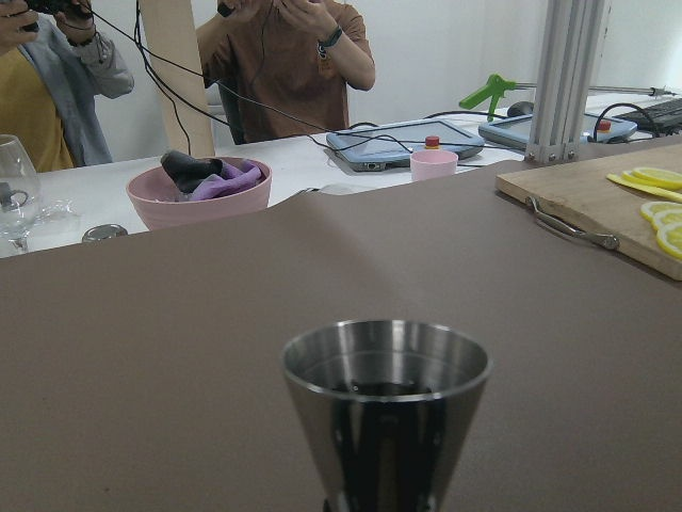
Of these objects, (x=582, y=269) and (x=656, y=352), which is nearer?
(x=656, y=352)

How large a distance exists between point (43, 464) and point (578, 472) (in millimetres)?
273

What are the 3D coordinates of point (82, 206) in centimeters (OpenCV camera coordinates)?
(-45.5, -9.2, 87.0)

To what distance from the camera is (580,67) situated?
0.601m

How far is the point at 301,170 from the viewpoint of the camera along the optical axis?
1012 mm

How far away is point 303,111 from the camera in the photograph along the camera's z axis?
1.415 metres

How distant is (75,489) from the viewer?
0.803 ft

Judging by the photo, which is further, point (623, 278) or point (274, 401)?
point (623, 278)

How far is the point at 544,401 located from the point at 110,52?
3.964 feet

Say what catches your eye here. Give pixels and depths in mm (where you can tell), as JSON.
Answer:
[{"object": "pink bowl", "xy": [203, 214]}, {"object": "jigger", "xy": [383, 399], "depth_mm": 139}]

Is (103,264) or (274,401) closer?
(274,401)

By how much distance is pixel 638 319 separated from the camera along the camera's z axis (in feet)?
1.152

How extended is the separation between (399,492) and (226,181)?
1.814 feet

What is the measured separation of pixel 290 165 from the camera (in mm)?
1045

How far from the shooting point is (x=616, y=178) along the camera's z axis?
0.543 m

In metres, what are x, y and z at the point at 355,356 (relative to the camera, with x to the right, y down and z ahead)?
(0.005, 0.037, 0.187)

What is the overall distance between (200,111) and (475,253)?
785 mm

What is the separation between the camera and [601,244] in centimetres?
44.5
